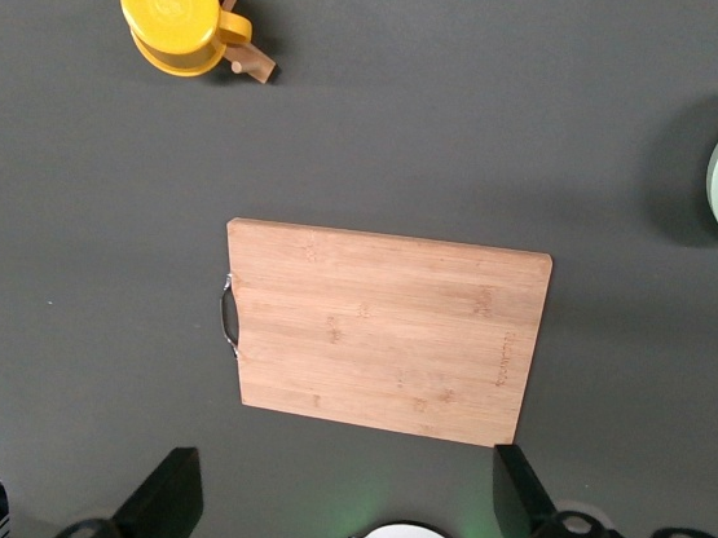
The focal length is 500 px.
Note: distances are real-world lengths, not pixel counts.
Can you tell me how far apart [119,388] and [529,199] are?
56.8 centimetres

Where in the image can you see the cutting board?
(387, 351)

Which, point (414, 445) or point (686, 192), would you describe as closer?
point (686, 192)

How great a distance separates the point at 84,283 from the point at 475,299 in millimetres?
465

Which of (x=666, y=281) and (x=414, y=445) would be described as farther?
(x=414, y=445)

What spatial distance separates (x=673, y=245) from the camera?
45.2cm

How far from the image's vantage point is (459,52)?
43.4cm

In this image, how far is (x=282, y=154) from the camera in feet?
1.651

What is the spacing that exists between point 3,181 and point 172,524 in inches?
23.78

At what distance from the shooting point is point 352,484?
2.122 feet

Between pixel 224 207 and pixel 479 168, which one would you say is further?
pixel 224 207

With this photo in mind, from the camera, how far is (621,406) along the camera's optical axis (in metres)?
0.523

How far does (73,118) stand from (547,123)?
1.563 feet

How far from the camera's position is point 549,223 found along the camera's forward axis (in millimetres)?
470

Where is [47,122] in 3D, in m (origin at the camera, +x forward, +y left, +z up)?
(0.548, 0.330, 0.155)

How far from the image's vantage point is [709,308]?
0.466m

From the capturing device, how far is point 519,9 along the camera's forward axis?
41.2cm

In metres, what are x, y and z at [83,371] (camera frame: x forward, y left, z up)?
(0.676, 0.367, -0.138)
